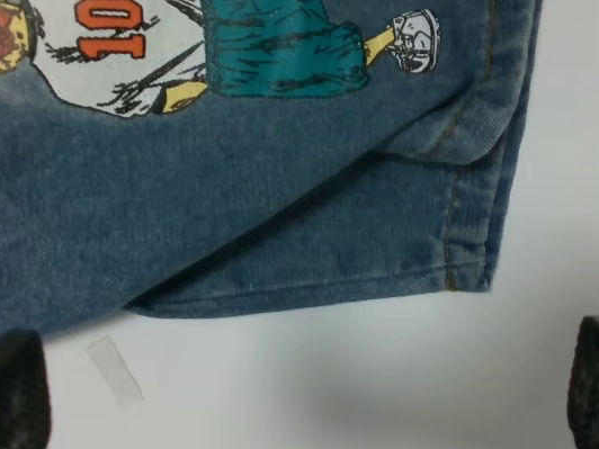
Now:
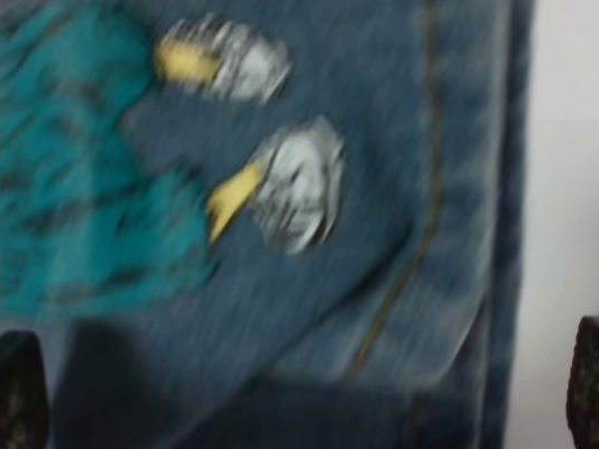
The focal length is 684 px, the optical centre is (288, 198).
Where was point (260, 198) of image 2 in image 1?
[395, 45]
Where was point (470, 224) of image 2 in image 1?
[509, 73]
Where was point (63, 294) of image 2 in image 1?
[280, 86]
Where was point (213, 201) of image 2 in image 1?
[368, 45]
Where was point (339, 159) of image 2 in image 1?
[437, 33]
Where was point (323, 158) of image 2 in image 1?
[431, 29]
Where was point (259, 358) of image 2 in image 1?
[391, 130]
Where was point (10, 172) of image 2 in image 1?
[252, 16]
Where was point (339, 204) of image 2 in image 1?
[437, 55]
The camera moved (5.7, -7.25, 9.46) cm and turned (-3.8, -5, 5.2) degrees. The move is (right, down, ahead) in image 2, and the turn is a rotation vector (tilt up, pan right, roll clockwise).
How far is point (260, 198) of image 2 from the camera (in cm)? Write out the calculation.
Same point in image 1: (395, 45)
Lens distortion: small
Corrected for the turn = (395, 45) rotated by (3.8, 5, -5.2) degrees = (443, -19)
Disparity in y = -19 - 198 = -217 px
Pixels from centre = -19 - 198 = -217 px
Depth = (focal length · move down - pixels from centre · move ahead) / disparity = (684 · (-7.25) - (-217) · 9.46) / (-217) = (-4959 - (-2052.82)) / (-217) = -2906.18 / (-217) = 13.4 cm
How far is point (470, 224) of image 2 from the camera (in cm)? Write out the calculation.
Same point in image 1: (509, 73)
Lens distortion: small
Corrected for the turn = (509, 73) rotated by (3.8, 5, -5.2) degrees = (566, -3)
Disparity in y = -3 - 224 = -227 px
Pixels from centre = -3 - 198 = -201 px
Depth = (focal length · move down - pixels from centre · move ahead) / disparity = (684 · (-7.25) - (-201) · 9.46) / (-227) = (-4959 - (-1901.46)) / (-227) = -3057.54 / (-227) = 13.5 cm
